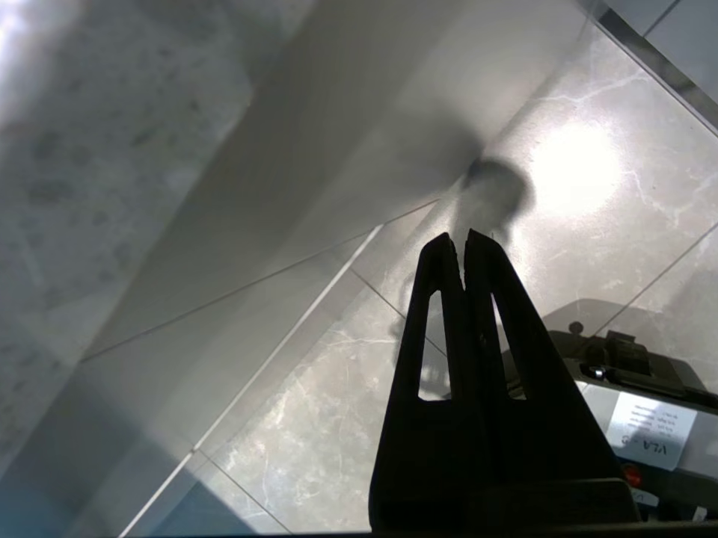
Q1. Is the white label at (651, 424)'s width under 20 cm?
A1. yes

